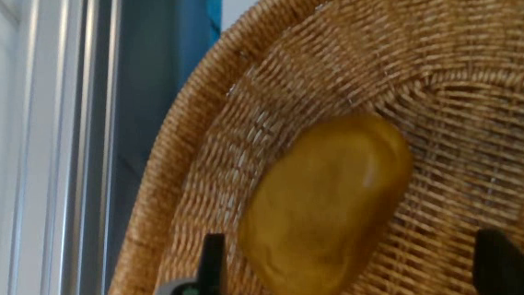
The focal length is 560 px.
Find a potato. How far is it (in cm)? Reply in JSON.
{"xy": [327, 208], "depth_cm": 22.6}
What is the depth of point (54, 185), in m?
0.40
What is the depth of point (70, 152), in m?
0.40
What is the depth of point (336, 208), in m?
0.22
